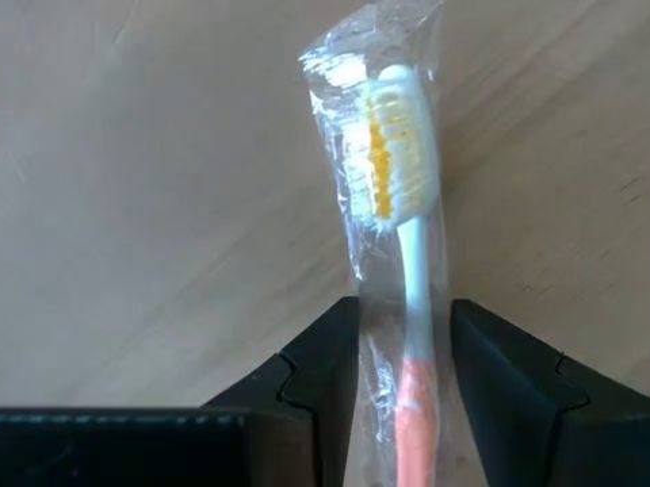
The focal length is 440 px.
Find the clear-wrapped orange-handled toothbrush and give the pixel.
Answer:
(400, 257)

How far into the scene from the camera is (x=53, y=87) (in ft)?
0.379

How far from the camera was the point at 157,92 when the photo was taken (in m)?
0.113

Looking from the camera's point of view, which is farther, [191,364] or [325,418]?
[191,364]

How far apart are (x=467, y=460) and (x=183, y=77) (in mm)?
129

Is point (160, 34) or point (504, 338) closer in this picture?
point (504, 338)

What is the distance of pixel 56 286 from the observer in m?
0.125

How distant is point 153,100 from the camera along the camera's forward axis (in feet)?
0.373

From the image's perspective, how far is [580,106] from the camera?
0.105 meters

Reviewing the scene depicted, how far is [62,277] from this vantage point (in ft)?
0.408

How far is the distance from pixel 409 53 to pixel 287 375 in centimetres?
8.0

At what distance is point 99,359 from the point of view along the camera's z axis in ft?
0.420

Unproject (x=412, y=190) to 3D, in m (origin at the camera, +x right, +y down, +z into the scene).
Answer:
(0.021, -0.013, 0.102)

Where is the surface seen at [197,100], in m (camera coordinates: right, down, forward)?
(-0.032, -0.036, 0.113)

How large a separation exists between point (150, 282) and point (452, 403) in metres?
0.089

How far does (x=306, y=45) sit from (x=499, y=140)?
0.176 ft

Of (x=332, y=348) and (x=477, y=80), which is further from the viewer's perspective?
(x=477, y=80)

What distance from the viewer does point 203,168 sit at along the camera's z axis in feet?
0.381
